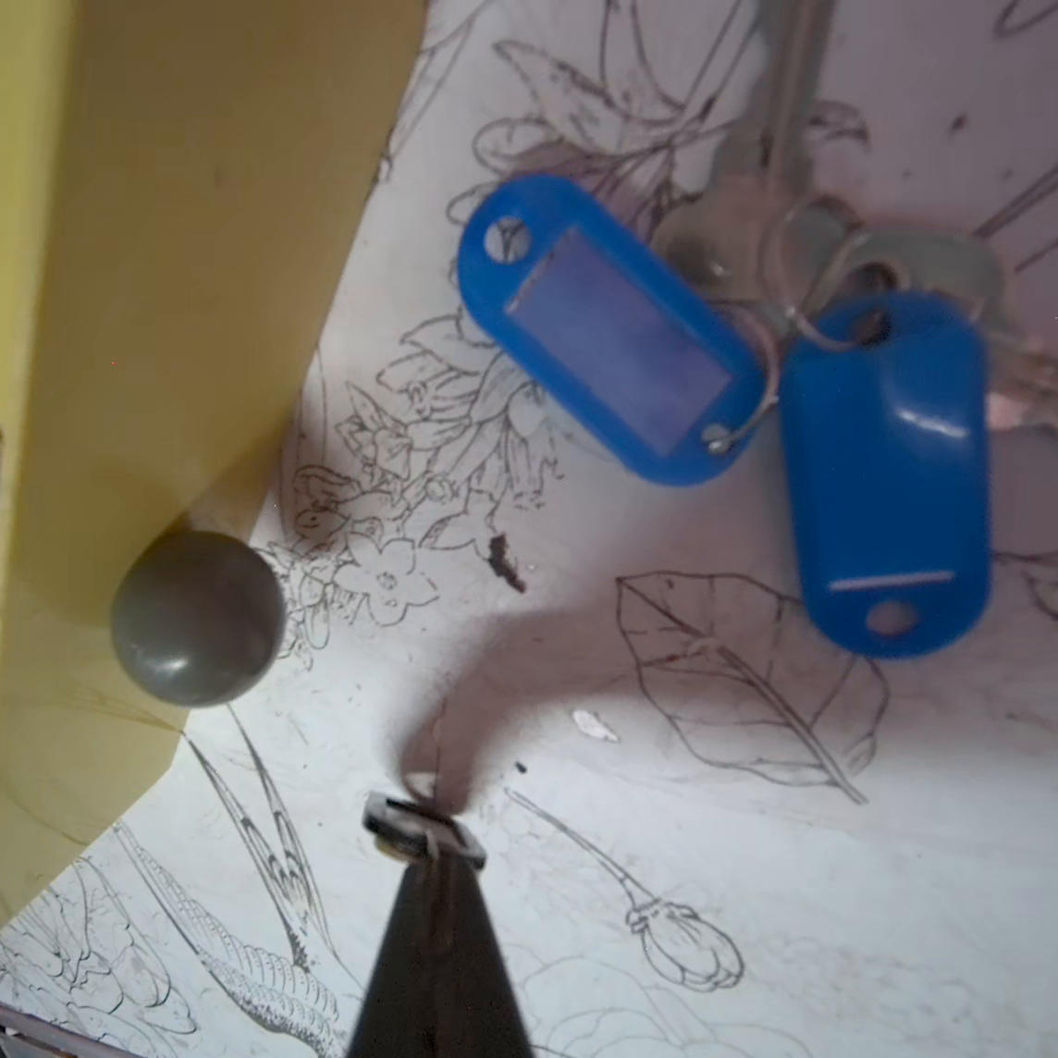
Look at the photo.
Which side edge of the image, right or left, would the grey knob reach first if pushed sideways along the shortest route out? left
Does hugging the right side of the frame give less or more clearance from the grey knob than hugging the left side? more
